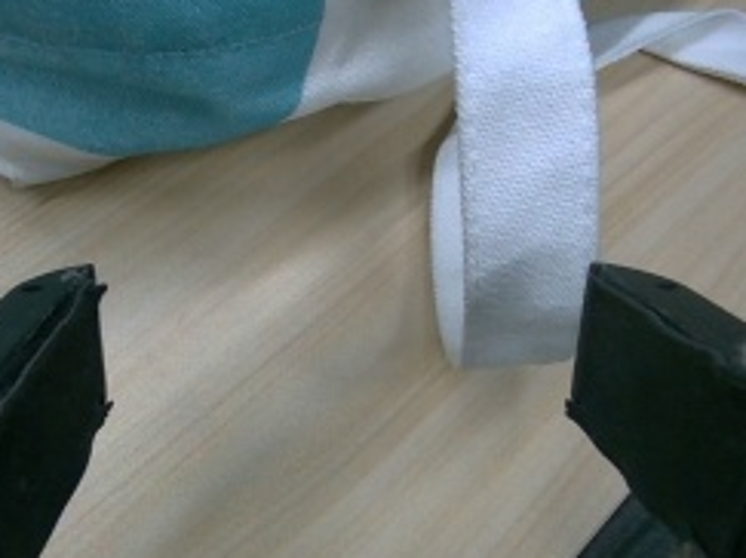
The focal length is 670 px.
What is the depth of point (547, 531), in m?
0.155
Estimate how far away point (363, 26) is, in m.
0.141
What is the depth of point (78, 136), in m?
0.154
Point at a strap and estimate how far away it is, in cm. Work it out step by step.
Position in the image: (520, 176)
Edges: (454, 127), (596, 126)
Size in pixels = √((596 - 454)² + (127 - 126)²) = 142 px
Actual size ≈ 2.4 cm
Depth = focal length · actual size / size in pixels = 670 · 2.4 / 142 = 11.3 cm
